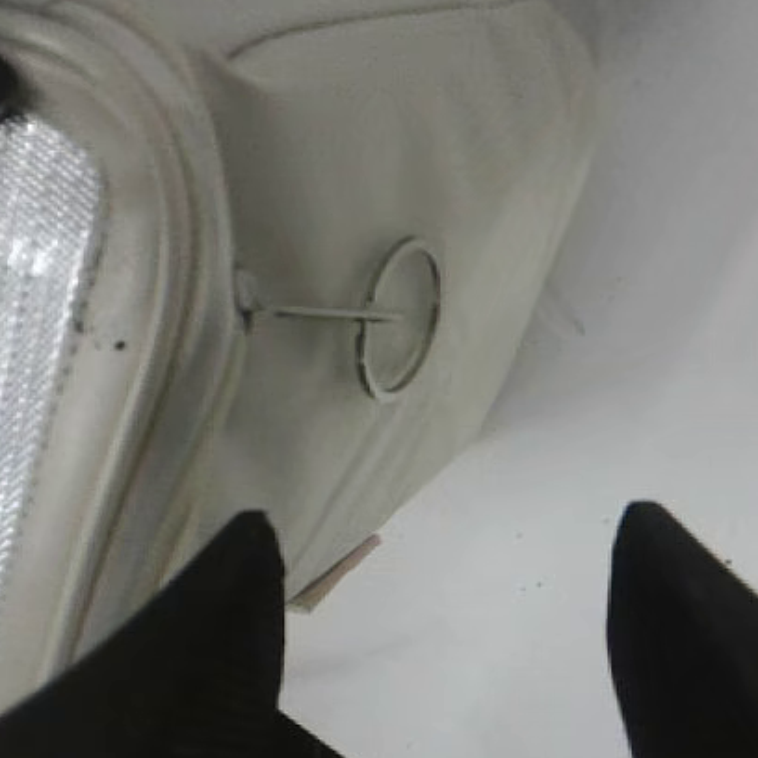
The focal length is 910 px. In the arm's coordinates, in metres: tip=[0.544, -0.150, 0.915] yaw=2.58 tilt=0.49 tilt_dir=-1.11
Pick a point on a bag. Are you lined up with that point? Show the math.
Bag: pixel (222, 277)
Where the gripper would land: (643, 405)
Offset right in the image ≈ -0.026 m
Offset up in the image ≈ 0.040 m
Image right, in the arm's axes = (cos(yaw), sin(yaw)) = (cos(2.58), sin(2.58)) = (-0.846, 0.533)
Image up, in the arm's axes = (-sin(yaw), cos(yaw)) = (-0.533, -0.846)
Move = offset right * image right + offset up * image up = -0.026 * (-0.846, 0.533) + 0.040 * (-0.533, -0.846) = (0.001, -0.048) m
Target = tip + move = (0.544, -0.150) + (0.001, -0.048) = (0.545, -0.198) m
Length of the move = sqrt(0.001^2 + (-0.048)^2) = 0.048 m
Lined up (within 0.02 m)? 0.048 >= 0.02, so no
